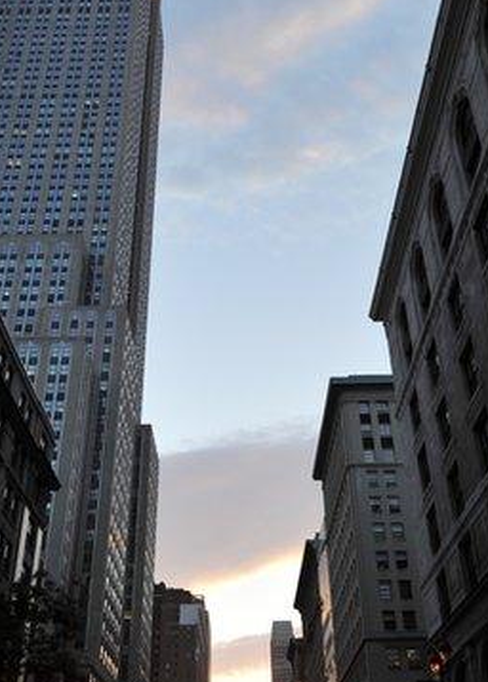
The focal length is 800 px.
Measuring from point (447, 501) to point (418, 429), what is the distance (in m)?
8.12

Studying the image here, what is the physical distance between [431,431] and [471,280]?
11.8 metres

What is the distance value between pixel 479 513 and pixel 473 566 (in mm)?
3829

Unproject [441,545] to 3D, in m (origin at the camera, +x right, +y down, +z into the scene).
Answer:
(11.73, 12.21, 47.59)

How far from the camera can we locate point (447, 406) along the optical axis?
45869 millimetres

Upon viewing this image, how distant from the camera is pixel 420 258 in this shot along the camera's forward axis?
2048 inches

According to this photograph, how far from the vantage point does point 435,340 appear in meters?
47.7

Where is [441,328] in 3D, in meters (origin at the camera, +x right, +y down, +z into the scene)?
(11.40, -0.70, 46.46)

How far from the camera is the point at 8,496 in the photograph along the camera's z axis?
59.3 metres

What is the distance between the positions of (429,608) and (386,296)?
22760 mm

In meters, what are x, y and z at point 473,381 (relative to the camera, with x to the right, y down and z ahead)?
(12.02, 2.16, 42.06)

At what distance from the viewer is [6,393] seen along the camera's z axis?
187 feet

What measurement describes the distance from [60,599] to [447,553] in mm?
26419

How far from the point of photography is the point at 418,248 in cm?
5188

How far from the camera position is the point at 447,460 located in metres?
45.9

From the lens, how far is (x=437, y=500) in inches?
1887

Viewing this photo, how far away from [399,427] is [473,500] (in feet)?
60.5

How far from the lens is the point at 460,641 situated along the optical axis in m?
43.0
